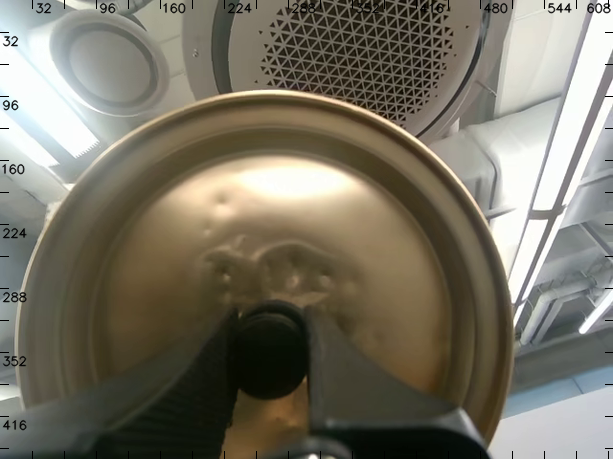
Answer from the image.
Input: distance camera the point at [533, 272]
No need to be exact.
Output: ~2.2 m
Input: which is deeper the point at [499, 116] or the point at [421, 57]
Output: The point at [499, 116]
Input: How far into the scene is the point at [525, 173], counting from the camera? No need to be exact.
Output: ~1.7 m
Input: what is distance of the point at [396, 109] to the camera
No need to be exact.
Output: ~1.1 m
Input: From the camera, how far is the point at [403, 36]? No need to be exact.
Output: ~1.0 m
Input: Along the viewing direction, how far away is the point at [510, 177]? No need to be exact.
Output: ~1.7 m
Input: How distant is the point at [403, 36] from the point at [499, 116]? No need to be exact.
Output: ~1.0 m
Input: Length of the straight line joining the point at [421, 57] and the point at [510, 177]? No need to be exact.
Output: ~0.9 m
